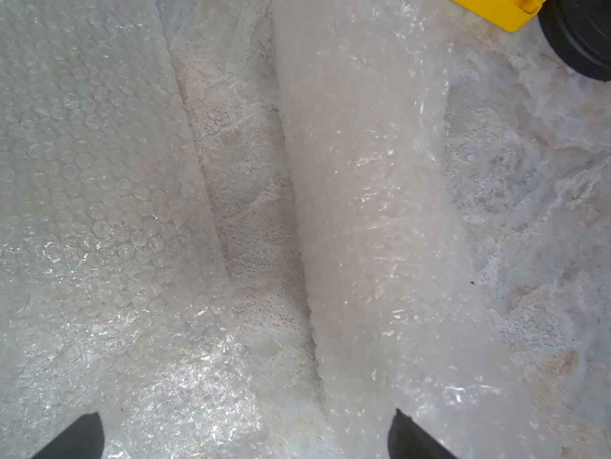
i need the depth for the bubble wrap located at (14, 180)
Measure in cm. 14.9 cm
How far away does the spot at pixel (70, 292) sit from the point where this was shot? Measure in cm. 15.2 cm
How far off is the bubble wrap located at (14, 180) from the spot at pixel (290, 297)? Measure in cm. 18.0 cm
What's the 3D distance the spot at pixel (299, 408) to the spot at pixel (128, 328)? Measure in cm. 11.6 cm
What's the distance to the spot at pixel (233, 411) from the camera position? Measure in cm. 17.5 cm
